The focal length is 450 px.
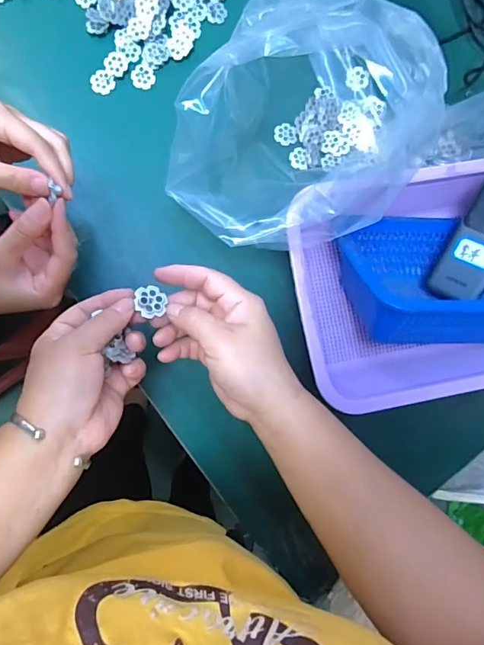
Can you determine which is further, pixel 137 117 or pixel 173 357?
pixel 137 117

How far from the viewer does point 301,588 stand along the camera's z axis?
49.4cm

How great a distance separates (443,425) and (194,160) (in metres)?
0.419

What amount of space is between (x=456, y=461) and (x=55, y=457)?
0.481 m

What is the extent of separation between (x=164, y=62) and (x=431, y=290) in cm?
38.7

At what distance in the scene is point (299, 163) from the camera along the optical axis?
51.7 cm

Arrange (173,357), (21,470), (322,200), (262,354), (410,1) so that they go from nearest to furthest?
(21,470), (262,354), (173,357), (322,200), (410,1)

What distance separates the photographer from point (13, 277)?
0.318m

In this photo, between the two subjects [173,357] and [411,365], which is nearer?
[173,357]

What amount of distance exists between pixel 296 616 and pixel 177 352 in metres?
0.184

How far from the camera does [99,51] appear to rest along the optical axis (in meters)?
0.471

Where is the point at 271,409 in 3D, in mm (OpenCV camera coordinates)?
(17, 56, 298)

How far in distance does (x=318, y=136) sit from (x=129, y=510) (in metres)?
0.455

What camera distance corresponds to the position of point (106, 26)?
0.466 meters

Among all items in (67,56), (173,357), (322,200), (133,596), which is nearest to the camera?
(133,596)

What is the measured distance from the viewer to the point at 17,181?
30.2 centimetres

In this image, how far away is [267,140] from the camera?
51.0cm

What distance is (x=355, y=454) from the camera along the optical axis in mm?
302

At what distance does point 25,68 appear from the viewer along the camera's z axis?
45.6 centimetres

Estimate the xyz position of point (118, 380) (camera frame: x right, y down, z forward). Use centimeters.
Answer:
(-9.3, 4.2, 32.1)

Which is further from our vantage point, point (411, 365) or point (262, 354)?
point (411, 365)

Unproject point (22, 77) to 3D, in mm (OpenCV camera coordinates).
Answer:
(-241, -267, 454)

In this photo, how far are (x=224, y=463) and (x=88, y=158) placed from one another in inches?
14.40
